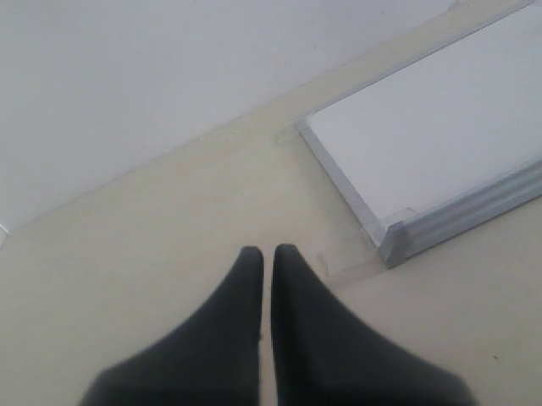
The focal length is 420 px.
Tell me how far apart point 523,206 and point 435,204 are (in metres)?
0.063

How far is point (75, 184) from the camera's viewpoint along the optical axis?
0.690 m

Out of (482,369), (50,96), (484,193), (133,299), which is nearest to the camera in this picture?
(482,369)

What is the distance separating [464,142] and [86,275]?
45.0 cm

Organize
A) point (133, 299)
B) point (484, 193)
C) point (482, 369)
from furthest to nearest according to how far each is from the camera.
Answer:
point (133, 299), point (484, 193), point (482, 369)

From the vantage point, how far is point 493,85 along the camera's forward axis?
450mm

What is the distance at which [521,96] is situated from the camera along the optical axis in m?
0.417

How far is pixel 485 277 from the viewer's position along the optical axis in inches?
11.50

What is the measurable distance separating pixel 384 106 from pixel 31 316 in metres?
0.491

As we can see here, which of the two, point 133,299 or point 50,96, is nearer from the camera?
point 133,299

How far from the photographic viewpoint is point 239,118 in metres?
0.684

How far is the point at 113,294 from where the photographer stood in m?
0.460

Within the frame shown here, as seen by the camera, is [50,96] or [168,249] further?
[50,96]

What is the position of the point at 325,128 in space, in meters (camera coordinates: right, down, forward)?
(0.072, -0.072, 0.534)

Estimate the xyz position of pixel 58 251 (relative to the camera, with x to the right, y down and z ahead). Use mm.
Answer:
(-298, 95, 593)

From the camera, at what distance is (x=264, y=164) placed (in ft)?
1.760

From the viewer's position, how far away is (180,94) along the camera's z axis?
0.644 metres

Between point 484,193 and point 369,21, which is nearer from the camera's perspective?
point 484,193

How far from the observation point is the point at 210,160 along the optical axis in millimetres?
611

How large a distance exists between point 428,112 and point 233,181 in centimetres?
24.6

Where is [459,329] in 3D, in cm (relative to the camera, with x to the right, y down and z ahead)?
(12.3, 9.4, 27.2)

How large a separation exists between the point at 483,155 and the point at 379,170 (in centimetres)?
9.3

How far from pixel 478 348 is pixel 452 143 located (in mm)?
211
